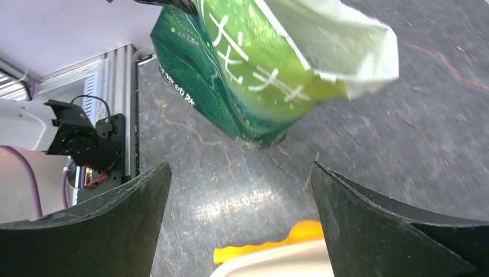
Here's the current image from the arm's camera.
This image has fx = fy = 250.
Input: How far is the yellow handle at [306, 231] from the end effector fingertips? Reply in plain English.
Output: The gap between the jaw tips and the yellow handle at [306, 231] is about 22.9 cm.
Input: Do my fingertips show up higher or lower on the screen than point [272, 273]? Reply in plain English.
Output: The fingertips are higher in the photo.
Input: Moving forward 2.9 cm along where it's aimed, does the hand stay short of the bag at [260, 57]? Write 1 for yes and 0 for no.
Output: 1
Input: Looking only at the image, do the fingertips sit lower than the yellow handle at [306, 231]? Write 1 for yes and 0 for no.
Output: 0.
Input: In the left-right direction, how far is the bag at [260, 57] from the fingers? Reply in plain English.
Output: The off-center distance of the bag at [260, 57] from the gripper centerline is 1.3 cm to the right.
